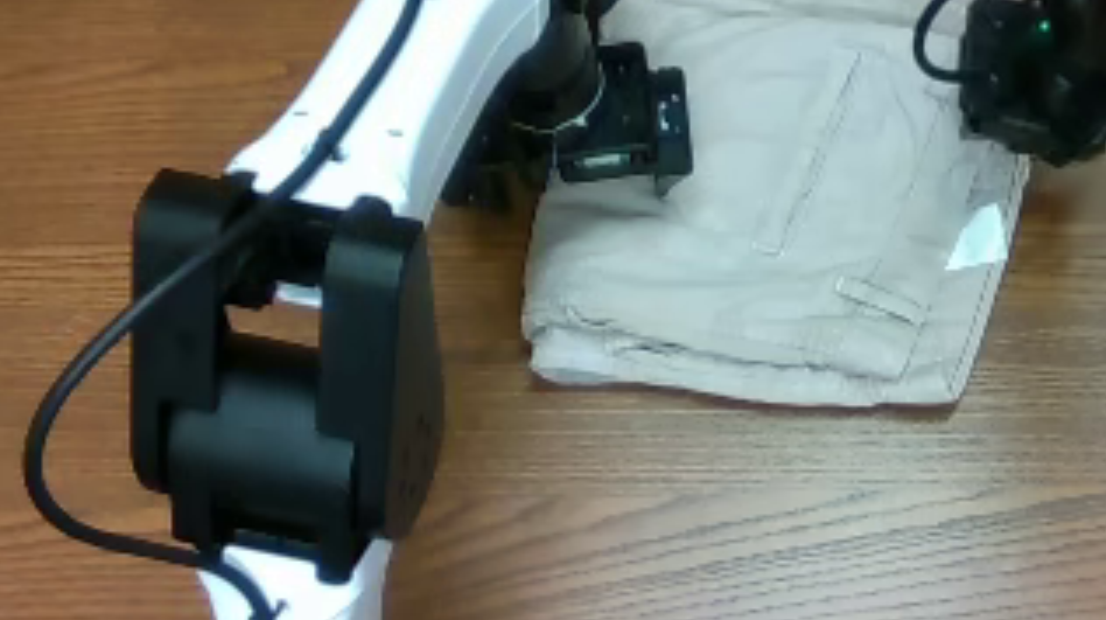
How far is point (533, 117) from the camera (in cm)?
78.8
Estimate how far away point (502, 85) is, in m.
0.768
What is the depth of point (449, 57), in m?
0.587
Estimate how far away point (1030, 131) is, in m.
0.830
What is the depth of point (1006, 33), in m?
0.831
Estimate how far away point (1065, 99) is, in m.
0.805
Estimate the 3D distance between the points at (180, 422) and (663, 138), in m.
0.355
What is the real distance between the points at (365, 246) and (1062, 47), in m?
0.398
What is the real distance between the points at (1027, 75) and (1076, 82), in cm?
3.3
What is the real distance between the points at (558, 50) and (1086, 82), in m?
0.257
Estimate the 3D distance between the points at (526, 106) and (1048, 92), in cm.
26.1
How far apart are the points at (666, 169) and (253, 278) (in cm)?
30.9
